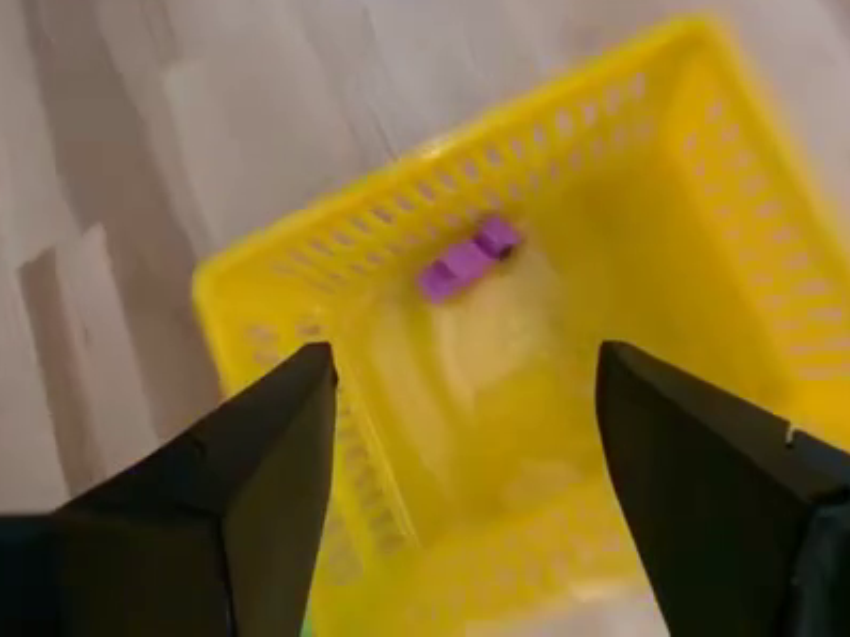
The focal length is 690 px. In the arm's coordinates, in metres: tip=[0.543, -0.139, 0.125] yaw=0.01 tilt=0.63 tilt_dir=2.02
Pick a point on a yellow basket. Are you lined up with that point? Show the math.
Yellow basket: pixel (571, 296)
Spot straight below the gripper: (552, 379)
Offset right in the picture ≈ 0.006 m
Offset up in the picture ≈ 0.026 m
Picture right, in the arm's axes = (cos(yaw), sin(yaw)) = (cos(0.01), sin(0.01)) = (1.000, 0.010)
Picture up, in the arm's axes = (-sin(yaw), cos(yaw)) = (-0.010, 1.000)
Move = offset right × picture right + offset up × picture up = 0.006 × (1.000, 0.010) + 0.026 × (-0.010, 1.000) = (0.006, 0.026) m
Target = tip + move = (0.543, -0.139) + (0.006, 0.026) = (0.549, -0.113) m
Length of the move = √(0.006² + 0.026²) = 0.027 m
Lined up (within 0.02 m)? 0.027 ≥ 0.02, so no
